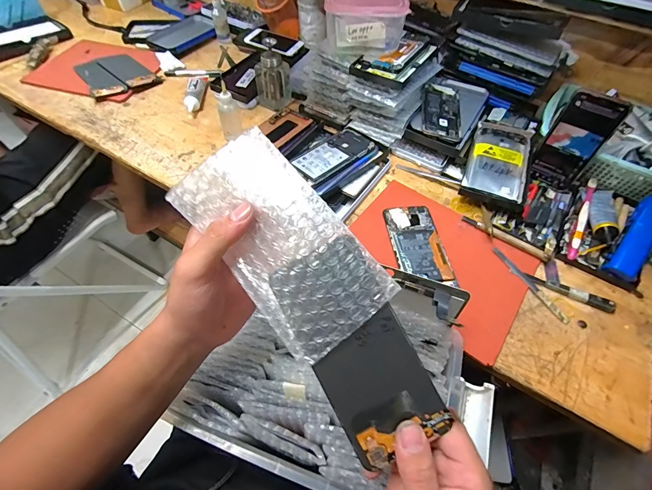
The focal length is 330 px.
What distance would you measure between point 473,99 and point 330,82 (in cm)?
26.8

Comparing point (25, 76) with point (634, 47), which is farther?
point (25, 76)

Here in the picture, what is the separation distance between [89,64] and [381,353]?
86.5 cm

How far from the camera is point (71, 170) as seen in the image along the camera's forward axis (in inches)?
28.62

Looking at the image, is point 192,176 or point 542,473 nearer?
point 192,176

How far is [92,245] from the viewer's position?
1251mm

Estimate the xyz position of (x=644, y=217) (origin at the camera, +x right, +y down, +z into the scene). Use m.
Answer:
(0.436, -0.037, 0.449)

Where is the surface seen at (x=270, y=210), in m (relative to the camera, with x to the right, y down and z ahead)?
(-0.041, -0.026, 0.244)

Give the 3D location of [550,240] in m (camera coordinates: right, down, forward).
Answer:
(0.327, -0.007, 0.479)

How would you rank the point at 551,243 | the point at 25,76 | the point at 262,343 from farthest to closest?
the point at 25,76 → the point at 551,243 → the point at 262,343

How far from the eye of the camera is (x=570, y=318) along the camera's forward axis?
42.9cm

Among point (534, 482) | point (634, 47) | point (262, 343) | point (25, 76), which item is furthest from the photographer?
point (534, 482)

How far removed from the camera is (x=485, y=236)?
0.492 m

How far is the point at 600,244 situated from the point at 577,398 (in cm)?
23.1

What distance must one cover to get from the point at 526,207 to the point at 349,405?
44.4 cm

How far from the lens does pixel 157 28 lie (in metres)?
0.817

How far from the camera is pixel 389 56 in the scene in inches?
20.74

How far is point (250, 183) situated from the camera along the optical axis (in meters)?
0.247

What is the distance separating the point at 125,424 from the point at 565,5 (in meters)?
0.765

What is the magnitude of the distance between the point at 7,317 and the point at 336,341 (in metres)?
1.238

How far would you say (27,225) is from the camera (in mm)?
698

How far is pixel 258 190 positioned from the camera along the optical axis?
0.246 metres

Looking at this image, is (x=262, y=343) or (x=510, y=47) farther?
(x=510, y=47)
